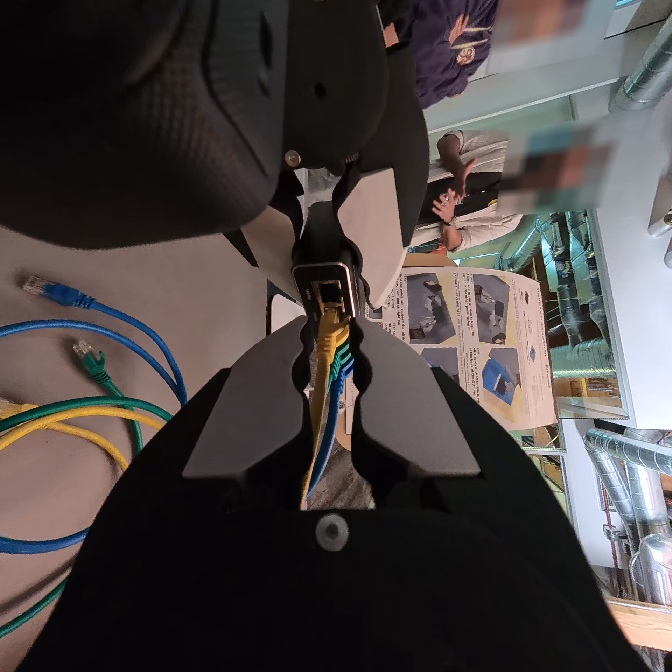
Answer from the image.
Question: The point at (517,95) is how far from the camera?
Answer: 258.4cm.

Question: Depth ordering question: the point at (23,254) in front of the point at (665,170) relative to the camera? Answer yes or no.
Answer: Yes.

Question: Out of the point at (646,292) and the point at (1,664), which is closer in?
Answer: The point at (1,664).

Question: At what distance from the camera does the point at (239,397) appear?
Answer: 8.4cm.

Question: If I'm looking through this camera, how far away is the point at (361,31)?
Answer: 7.8cm.

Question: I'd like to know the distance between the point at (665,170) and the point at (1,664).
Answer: 385.5cm.

